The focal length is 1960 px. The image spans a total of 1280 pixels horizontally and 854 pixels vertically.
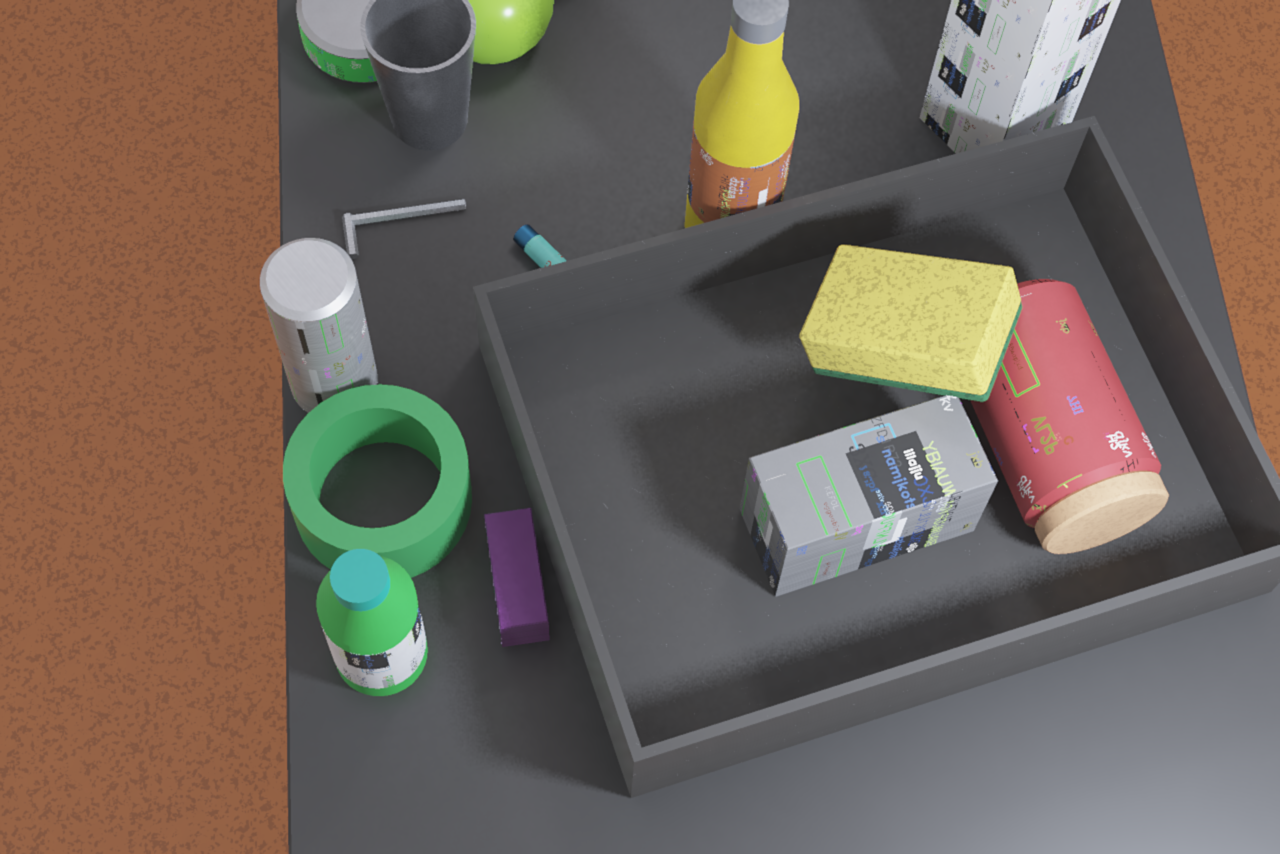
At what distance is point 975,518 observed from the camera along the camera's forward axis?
1149mm

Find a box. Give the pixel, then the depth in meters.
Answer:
(865, 493), 1.096 meters

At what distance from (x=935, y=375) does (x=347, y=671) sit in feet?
1.212

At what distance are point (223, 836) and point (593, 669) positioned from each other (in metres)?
0.980

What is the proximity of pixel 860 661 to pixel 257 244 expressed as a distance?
1.294 metres

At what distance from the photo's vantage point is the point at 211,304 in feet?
7.252

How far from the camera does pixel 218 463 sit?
2.128 metres

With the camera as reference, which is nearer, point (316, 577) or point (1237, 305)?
point (316, 577)

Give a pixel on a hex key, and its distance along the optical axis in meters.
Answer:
(391, 215), 1.249 meters

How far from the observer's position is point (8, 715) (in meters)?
2.003

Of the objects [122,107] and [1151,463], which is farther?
[122,107]

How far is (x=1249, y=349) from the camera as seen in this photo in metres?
2.221

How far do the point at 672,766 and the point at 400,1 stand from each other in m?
0.504

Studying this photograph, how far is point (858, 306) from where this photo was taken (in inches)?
44.44

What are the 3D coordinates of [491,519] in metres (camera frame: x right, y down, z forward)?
(-0.086, 0.054, 1.133)

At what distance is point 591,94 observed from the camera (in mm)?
1299

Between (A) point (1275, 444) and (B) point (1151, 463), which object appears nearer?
(B) point (1151, 463)

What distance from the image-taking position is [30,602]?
6.742 feet

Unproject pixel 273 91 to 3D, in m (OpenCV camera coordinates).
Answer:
(-0.437, -0.400, 2.334)
